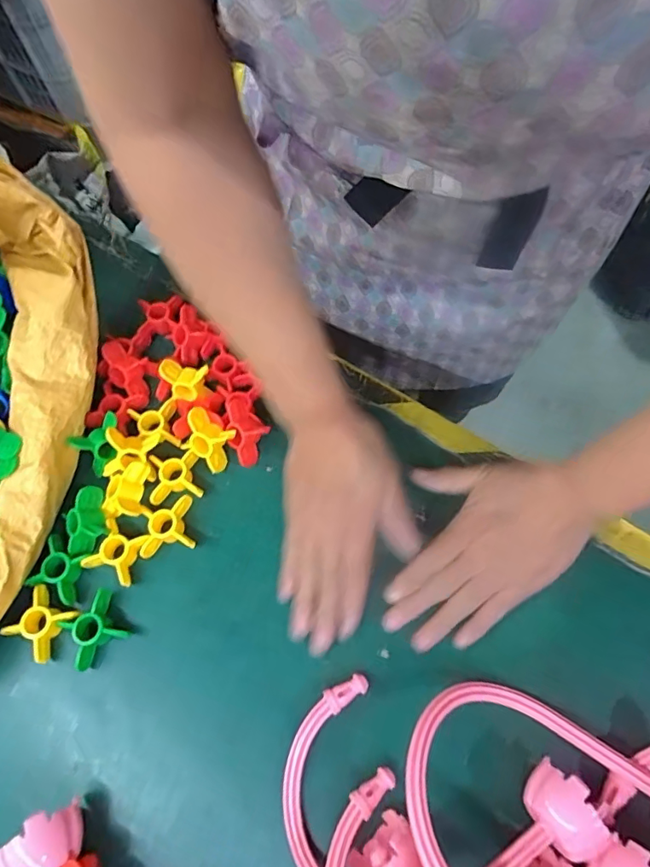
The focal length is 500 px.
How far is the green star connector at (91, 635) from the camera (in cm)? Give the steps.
Edge pixels: (109, 591), (77, 670)
Real span: about 6.6 cm
Span in pixels = sqrt((109 - 77)^2 + (670 - 591)^2) = 85 px
Distance from the camera = focal length * real span / span in pixels = 500 * 6.6 / 85 = 38.8 cm
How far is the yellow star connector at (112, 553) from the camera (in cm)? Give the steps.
Edge pixels: (81, 563), (132, 578)
Real span: about 4.4 cm
Span in pixels = sqrt((132 - 81)^2 + (578 - 563)^2) = 53 px
Distance from the camera = focal length * real span / span in pixels = 500 * 4.4 / 53 = 41.5 cm
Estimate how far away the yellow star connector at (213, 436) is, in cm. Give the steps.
Edge pixels: (194, 407), (220, 472)
Real span: about 6.1 cm
Span in pixels = sqrt((220 - 194)^2 + (472 - 407)^2) = 70 px
Distance from the camera = focal length * real span / span in pixels = 500 * 6.1 / 70 = 43.6 cm
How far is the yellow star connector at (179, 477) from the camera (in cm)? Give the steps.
Edge pixels: (151, 493), (203, 492)
Real span: about 4.5 cm
Span in pixels = sqrt((203 - 151)^2 + (493 - 492)^2) = 52 px
Distance from the camera = focal length * real span / span in pixels = 500 * 4.5 / 52 = 43.3 cm
